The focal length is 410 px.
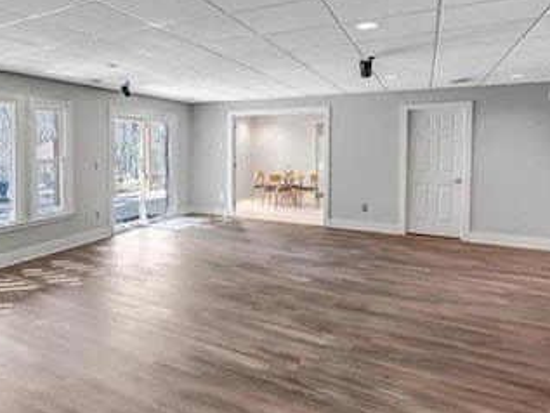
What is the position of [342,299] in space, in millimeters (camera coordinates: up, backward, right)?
(-866, -4409, 587)

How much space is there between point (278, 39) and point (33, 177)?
376cm

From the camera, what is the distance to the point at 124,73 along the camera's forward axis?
4.74m

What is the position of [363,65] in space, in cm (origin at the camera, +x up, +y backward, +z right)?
(148, -428, 85)

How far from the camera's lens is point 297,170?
11.9m

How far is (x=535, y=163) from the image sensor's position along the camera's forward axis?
684 centimetres

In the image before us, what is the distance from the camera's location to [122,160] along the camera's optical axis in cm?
782

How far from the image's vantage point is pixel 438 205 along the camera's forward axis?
748cm

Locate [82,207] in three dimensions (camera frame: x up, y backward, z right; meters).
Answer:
(-0.01, -5.92, -3.01)

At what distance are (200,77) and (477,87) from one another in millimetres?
4424

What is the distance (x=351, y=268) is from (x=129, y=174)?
5.27 m

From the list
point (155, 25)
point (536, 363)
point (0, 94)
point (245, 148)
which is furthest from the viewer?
point (245, 148)

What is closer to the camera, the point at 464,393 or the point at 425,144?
the point at 464,393

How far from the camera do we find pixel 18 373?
2.61 m

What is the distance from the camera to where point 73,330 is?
326cm

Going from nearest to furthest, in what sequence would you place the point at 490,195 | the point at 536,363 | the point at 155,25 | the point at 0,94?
the point at 155,25
the point at 536,363
the point at 0,94
the point at 490,195

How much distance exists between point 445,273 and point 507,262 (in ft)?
3.71

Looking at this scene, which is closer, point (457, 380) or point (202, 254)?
point (457, 380)

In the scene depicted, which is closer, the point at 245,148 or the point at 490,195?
the point at 490,195

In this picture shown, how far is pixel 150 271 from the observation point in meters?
4.88

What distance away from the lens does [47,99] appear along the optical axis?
5.00 meters

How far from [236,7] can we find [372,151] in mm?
5376

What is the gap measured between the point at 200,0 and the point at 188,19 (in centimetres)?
41
